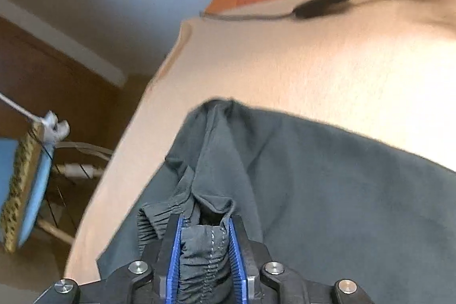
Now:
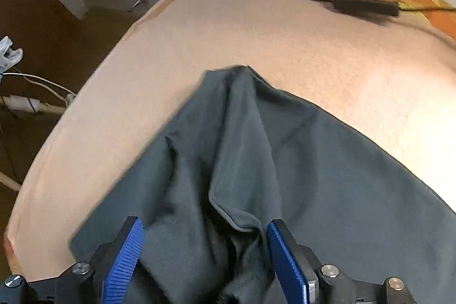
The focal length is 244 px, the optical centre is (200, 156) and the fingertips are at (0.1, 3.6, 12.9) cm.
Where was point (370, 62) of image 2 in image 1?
[336, 54]
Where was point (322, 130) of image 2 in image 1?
[291, 134]
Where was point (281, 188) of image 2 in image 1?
[262, 195]
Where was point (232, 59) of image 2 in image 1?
[219, 94]
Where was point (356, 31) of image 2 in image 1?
[321, 30]
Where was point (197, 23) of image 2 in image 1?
[196, 72]
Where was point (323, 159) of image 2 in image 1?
[297, 160]
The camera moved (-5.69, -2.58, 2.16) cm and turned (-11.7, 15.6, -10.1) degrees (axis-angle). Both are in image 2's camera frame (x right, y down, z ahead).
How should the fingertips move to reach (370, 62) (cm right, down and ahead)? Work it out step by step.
Match in image 1: (336, 54)
Lens distortion: too large to triangulate
Depth by eye ≈ 15.4 cm
Right of the camera ≈ 13.9 cm
Down from the camera ≈ -7.7 cm
Offset = (right, down, depth) - fingertips = (13.9, -7.7, 15.4) - (0.1, 3.6, 12.9) = (13.8, -11.3, 2.5) cm
Is that point where the fingertips would close? no
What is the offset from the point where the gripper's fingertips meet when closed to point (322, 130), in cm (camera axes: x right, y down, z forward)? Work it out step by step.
Match in image 1: (291, 134)
Lens distortion: large, but it has little effect on this depth
With the camera's turn undone = (291, 134) rotated by (11.7, -15.6, 10.1) degrees = (229, 96)
Parallax in x = 229 - 322 = -93 px
Pixels from centre = 229 - 200 = 29 px
Depth = (focal length × move right - pixels from centre × move ahead) / parallax = (244 × (-5.69) - 29 × 2.16) / (-93) = (-1388.36 - 62.64) / (-93) = -1451 / (-93) = 15.6 cm
Right of the camera ≈ 8.6 cm
Down from the camera ≈ -1.8 cm
Offset = (right, down, depth) - fingertips = (8.6, -1.8, 15.6) - (0.1, 3.6, 12.9) = (8.5, -5.4, 2.7) cm
Is that point where the fingertips would close? no
